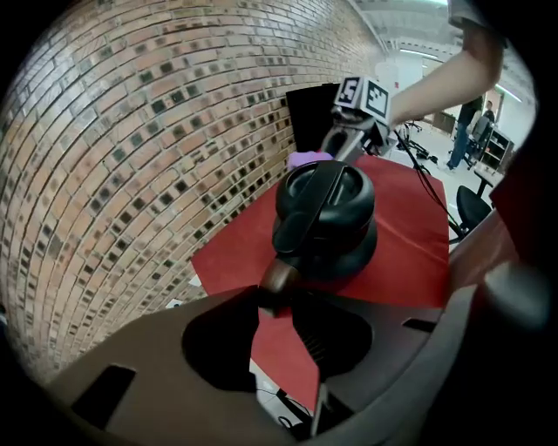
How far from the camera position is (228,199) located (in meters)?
0.66

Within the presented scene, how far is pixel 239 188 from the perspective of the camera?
0.68 m

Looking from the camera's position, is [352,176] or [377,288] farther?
[377,288]

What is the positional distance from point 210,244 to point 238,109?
1.902 feet

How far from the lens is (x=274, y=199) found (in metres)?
0.45

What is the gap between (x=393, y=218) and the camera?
286 millimetres

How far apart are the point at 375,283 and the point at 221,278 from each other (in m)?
0.36

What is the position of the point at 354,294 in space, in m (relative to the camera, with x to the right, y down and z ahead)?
(0.159, 0.153, 0.215)

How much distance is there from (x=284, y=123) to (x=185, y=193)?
672 mm

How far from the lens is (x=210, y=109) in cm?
40.1

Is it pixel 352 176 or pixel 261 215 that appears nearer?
pixel 352 176

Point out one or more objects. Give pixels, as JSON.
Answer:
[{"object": "person", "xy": [462, 137]}]

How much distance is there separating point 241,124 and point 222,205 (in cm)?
40.5

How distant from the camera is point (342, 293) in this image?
0.736 ft

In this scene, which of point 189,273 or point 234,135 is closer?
point 234,135

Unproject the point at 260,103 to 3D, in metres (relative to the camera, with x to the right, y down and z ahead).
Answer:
(-0.070, -0.573, 0.525)

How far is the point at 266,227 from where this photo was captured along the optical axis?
14.93 inches

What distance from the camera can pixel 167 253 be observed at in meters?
0.52
